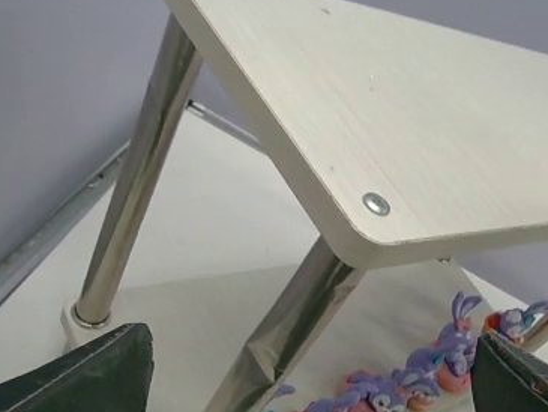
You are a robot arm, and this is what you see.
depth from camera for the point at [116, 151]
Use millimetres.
760 millimetres.
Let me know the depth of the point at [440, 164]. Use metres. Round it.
0.28 metres.
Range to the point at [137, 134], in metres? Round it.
0.37 metres.
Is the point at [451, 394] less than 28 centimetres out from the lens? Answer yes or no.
No.
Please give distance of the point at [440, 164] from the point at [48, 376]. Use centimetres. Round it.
22 centimetres.
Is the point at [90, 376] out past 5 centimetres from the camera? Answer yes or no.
Yes.
